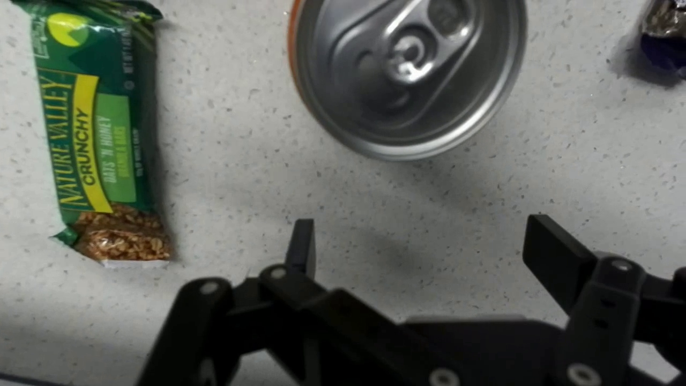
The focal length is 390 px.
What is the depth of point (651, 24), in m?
0.19
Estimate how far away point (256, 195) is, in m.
0.22
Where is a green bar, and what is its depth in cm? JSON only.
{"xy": [113, 118], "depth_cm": 17.0}
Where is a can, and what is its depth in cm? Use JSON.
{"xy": [405, 65], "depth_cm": 9.3}
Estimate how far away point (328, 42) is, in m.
0.09
